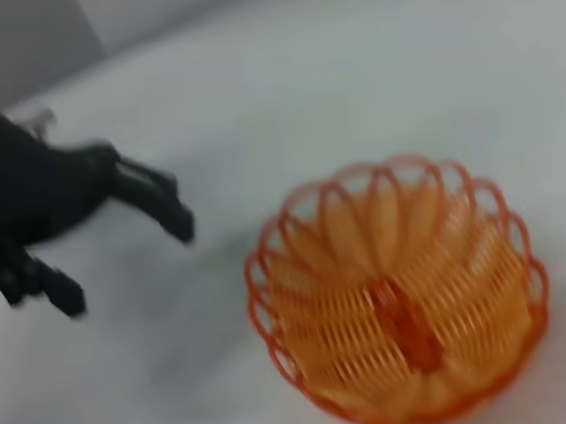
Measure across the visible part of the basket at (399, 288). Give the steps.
True size ~ 13.9 cm
Opposite edges: (269, 349), (527, 238)
Size in pixels = sqrt((527 - 269)**2 + (349 - 238)**2) = 281 px
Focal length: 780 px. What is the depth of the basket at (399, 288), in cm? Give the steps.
Distance = focal length * true size / size in pixels = 780 * 13.9 / 281 = 38.6 cm
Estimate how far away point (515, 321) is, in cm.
34.0
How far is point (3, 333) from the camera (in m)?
0.495
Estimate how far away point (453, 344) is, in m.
0.352
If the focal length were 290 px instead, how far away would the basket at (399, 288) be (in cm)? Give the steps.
Distance = focal length * true size / size in pixels = 290 * 13.9 / 281 = 14.3 cm
